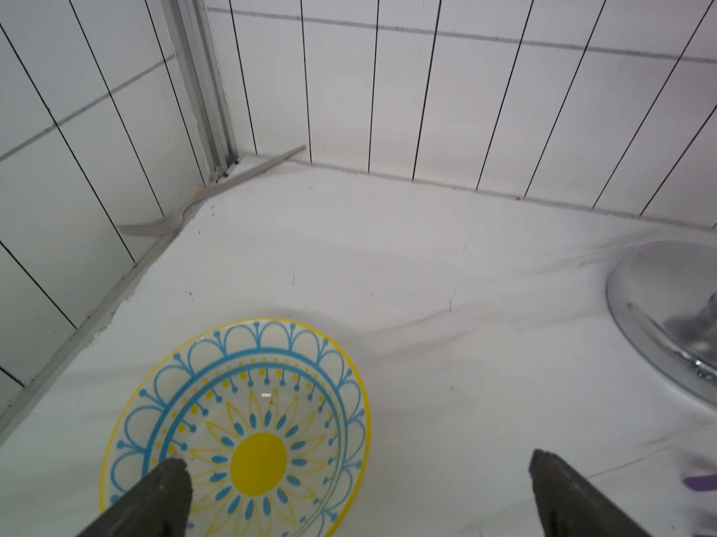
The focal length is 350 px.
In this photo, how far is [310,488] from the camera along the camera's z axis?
0.613ft

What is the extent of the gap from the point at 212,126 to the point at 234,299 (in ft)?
0.82

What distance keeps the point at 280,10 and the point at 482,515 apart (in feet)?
1.43

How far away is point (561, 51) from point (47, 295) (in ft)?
1.61

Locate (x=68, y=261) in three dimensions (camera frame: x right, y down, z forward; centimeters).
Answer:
(-24.8, -0.5, 29.2)

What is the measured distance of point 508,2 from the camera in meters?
0.32

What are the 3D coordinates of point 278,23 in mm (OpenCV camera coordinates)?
(-84, -241, 365)

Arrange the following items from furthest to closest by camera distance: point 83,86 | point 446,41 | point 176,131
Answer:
1. point 176,131
2. point 446,41
3. point 83,86

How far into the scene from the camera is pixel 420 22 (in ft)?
1.11

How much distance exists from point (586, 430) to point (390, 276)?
16.6 centimetres

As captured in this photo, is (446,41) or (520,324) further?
(446,41)

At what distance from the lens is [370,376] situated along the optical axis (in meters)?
0.24

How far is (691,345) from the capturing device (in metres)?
0.25

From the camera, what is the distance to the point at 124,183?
33.8 cm

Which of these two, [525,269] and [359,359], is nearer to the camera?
[359,359]

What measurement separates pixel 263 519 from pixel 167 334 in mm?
144

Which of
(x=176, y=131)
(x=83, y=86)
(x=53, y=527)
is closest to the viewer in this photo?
(x=53, y=527)

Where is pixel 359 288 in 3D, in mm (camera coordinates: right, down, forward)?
(1, 16, 292)

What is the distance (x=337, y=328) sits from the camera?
0.27 meters

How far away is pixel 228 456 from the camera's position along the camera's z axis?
0.20 meters

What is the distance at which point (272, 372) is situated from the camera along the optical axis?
214 millimetres

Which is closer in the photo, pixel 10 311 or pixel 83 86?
pixel 10 311

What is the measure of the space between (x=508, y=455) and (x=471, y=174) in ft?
0.97
